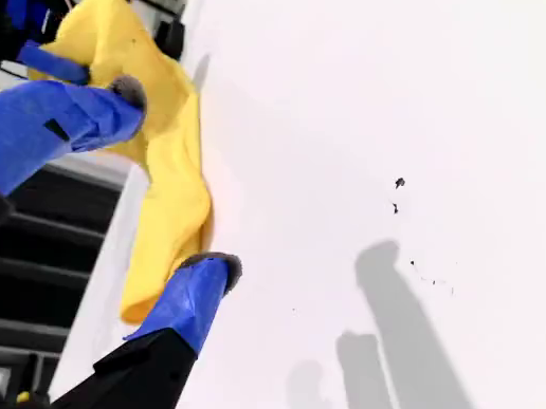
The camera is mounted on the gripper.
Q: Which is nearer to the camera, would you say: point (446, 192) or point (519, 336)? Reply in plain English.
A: Closer: point (519, 336)
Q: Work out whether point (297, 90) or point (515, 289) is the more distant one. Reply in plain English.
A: It would be point (297, 90).
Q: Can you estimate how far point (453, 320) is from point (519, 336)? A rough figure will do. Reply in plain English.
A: About 18 millimeters.
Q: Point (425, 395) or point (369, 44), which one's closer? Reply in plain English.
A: Should be point (425, 395).
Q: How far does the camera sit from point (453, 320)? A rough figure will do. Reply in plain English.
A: The depth is 121 millimeters.
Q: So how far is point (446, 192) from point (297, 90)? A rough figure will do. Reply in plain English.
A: Around 99 millimeters.
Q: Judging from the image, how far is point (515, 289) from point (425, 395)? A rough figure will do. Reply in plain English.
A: Looks like 37 millimeters.
